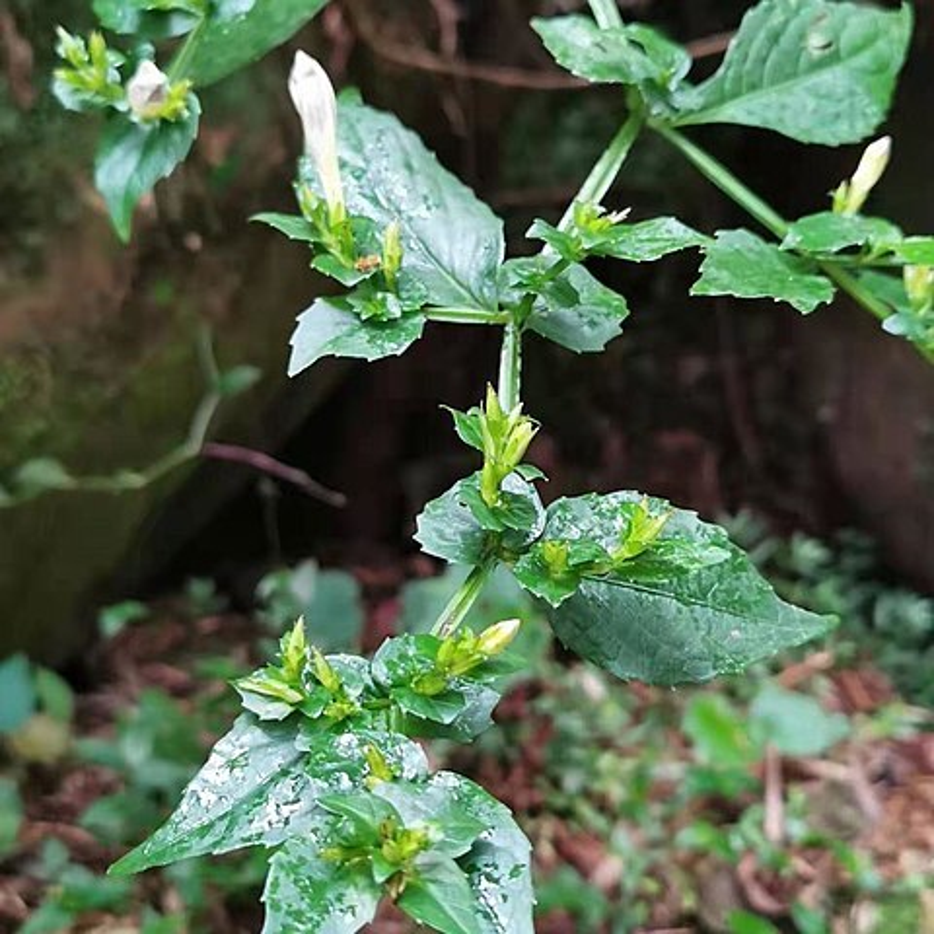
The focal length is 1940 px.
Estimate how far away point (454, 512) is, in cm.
35.6
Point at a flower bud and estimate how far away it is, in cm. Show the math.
Position in the image: (318, 127)
Edges: (302, 53), (339, 220)
Size in pixels = √((339 − 302)² + (220 − 53)²) = 171 px
Real size ≈ 3.4 cm
Distance from the camera = focal length × real size / size in pixels = 1940 × 3.4 / 171 = 38.6 cm
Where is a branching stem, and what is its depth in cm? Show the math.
Position in the image: (464, 598)
Edges: (438, 637), (493, 555)
Size in pixels = √((493 − 438)² + (637 − 555)²) = 99 px
Real size ≈ 1.8 cm
Distance from the camera = focal length × real size / size in pixels = 1940 × 1.8 / 99 = 35.3 cm
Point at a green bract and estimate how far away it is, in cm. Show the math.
Position in the image: (141, 160)
Edges: (106, 201), (193, 96)
Size in pixels = √((193 − 106)² + (201 − 96)²) = 136 px
Real size ≈ 2.9 cm
Distance from the camera = focal length × real size / size in pixels = 1940 × 2.9 / 136 = 41.4 cm
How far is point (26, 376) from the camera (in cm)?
57.2
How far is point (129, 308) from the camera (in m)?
0.60
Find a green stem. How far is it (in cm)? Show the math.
Position in the image: (726, 181)
Edges: (654, 127), (787, 232)
Size in pixels = √((787 − 654)² + (232 − 127)²) = 169 px
Real size ≈ 3.8 cm
Distance from the camera = focal length × real size / size in pixels = 1940 × 3.8 / 169 = 43.6 cm
